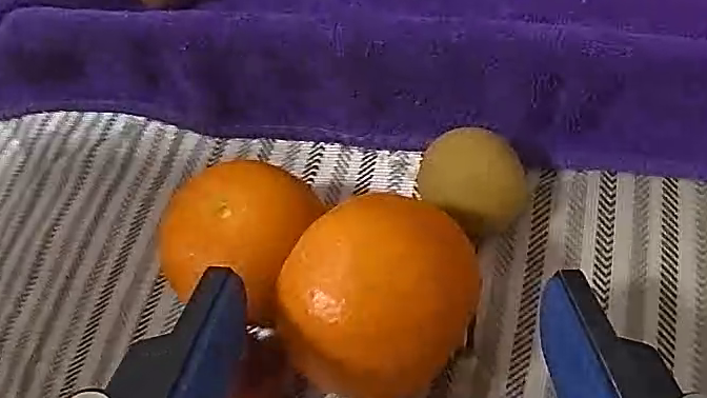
What is the depth value of the large orange @ column 377, row 295 (centimetres)? Leave out the unit.
Answer: 11.1
Give me the width of the large orange @ column 377, row 295, please. (Unit: centimetres) Leave out the unit.
Answer: 3.6
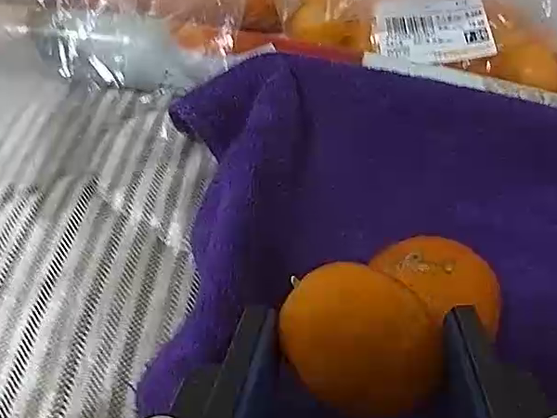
What is the depth value of the orange @ column 360, row 342 (centimetres)? Leave out the unit.
Answer: 11.0
Give me the width of the orange @ column 360, row 342, please. (Unit: centimetres) Leave out the unit.
Answer: 2.9
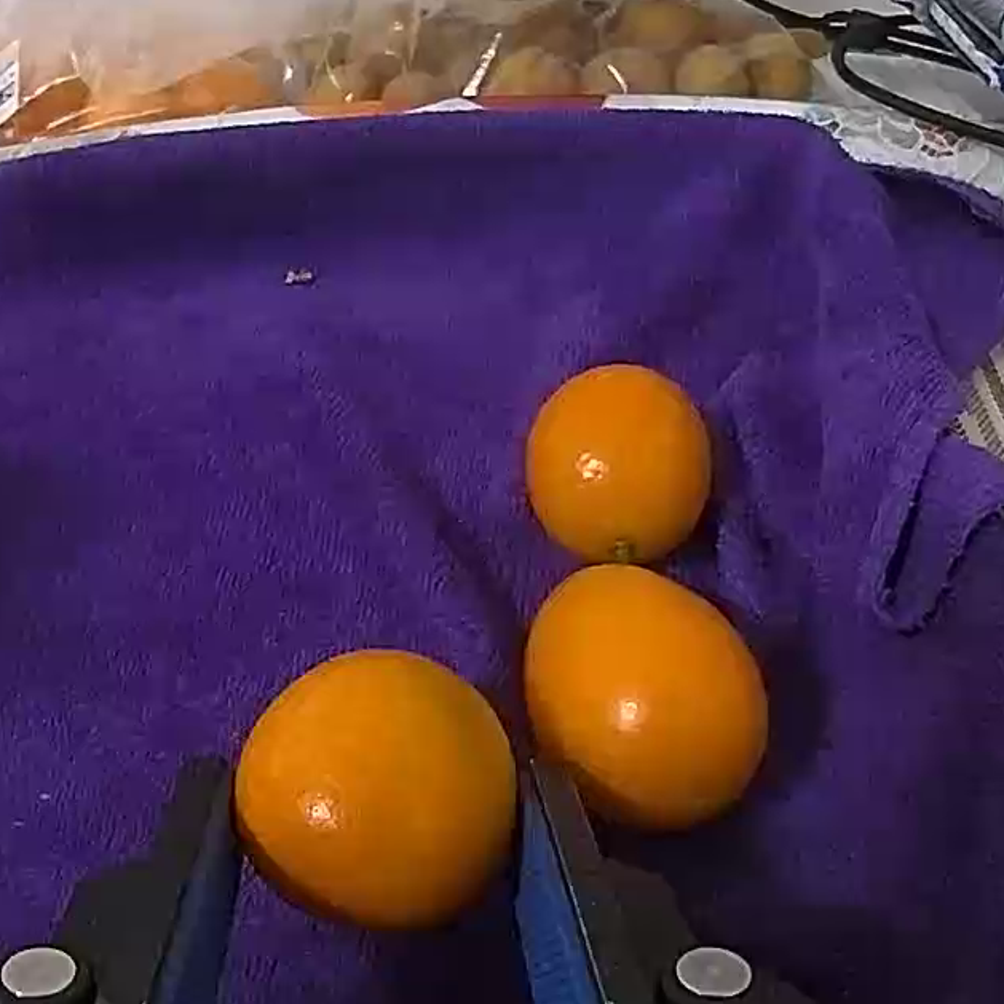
What is the depth value of the purple towel @ column 130, row 433 (centimetres)? Leave out the unit.
Answer: 20.4
